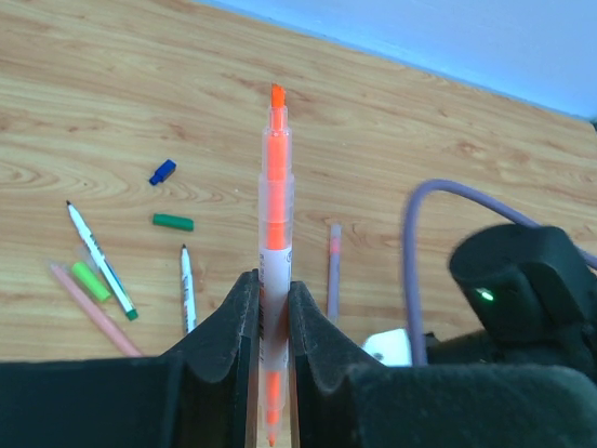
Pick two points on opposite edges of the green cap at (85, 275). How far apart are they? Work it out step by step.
Actual span ≈ 4.4 cm
Endpoints: (74, 263), (106, 299)
Apparent span = √((106 - 74)² + (299 - 263)²) = 48 px
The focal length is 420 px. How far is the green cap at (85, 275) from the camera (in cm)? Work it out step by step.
Depth = focal length × actual span / apparent span = 420 × 4.4 / 48 = 38.5 cm
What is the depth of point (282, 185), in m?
0.115
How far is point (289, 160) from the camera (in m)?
0.113
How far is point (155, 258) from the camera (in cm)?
42.3
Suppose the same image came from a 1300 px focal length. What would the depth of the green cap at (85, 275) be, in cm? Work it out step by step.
Depth = focal length × actual span / apparent span = 1300 × 4.4 / 48 = 119.2 cm
